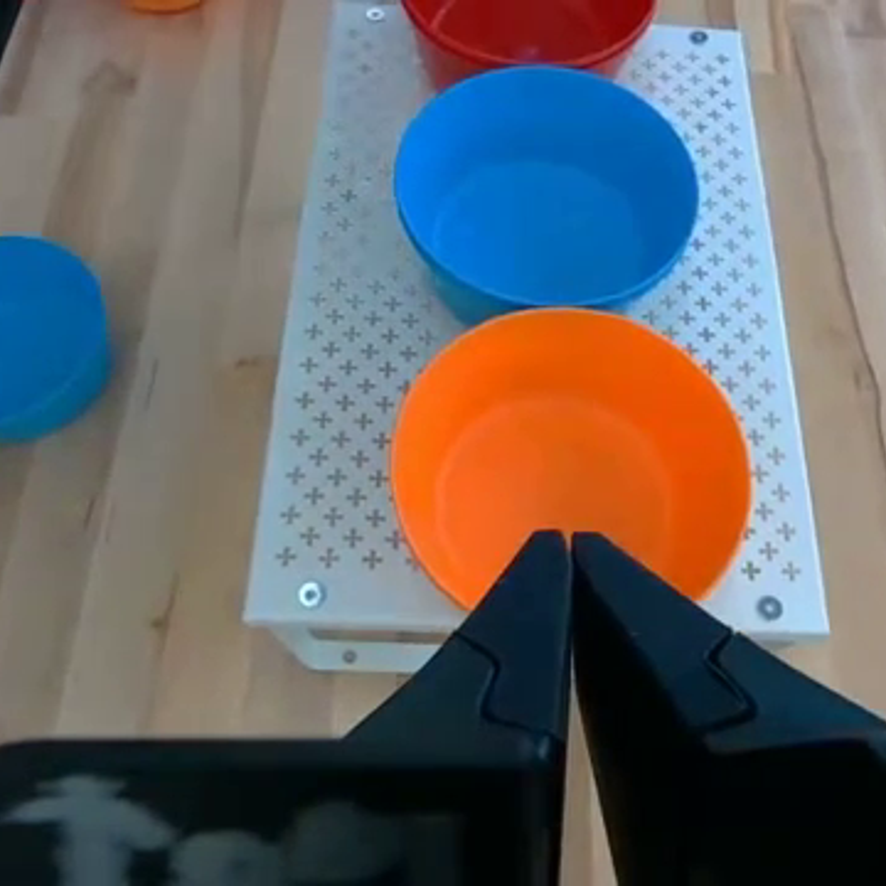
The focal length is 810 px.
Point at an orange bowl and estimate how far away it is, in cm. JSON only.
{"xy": [567, 431], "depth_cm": 29.5}
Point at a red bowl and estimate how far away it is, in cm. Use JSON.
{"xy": [505, 35], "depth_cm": 39.4}
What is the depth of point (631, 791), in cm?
7.8
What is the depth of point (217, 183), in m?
0.527
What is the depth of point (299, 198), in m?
0.526
